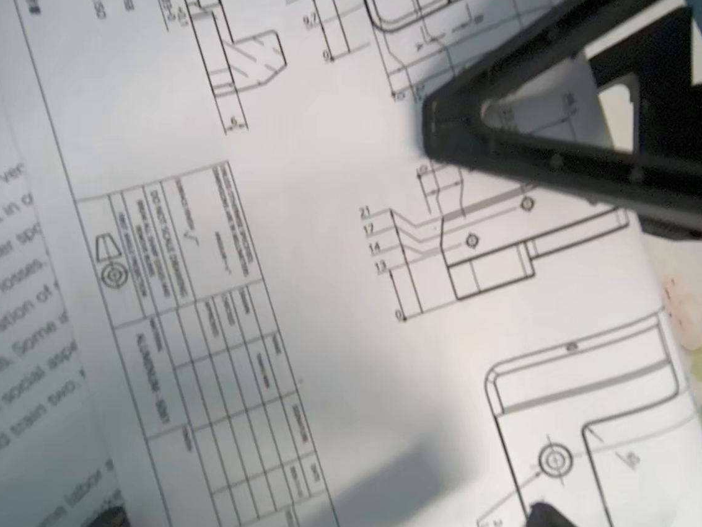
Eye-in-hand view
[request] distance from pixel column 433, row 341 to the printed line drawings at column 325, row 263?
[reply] ~3.7cm
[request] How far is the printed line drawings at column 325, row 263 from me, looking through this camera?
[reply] ~11.5cm
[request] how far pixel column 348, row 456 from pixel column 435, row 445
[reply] ~2.5cm
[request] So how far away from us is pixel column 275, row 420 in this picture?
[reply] ~10.8cm
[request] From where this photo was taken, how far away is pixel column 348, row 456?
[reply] ~11.2cm
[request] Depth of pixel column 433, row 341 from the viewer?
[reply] ~11.8cm
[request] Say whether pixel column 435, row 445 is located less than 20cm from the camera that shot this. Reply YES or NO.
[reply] YES
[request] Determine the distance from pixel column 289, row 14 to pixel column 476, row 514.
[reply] ~14.3cm
